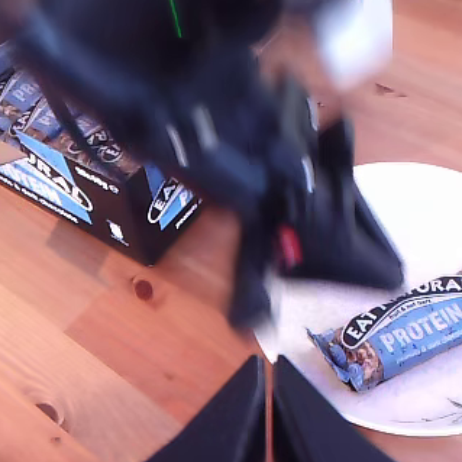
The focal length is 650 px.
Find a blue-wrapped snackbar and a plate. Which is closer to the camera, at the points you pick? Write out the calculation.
Blue-wrapped snackbar: at (448, 310), depth: about 38.8 cm
Plate: at (448, 220), depth: about 44.7 cm
Comparison: 38.8 < 44.7
Closer to the camera: blue-wrapped snackbar
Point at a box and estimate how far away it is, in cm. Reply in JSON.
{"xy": [136, 209], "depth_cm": 40.7}
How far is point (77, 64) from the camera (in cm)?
21.9
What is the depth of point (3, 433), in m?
0.390
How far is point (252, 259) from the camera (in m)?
0.245
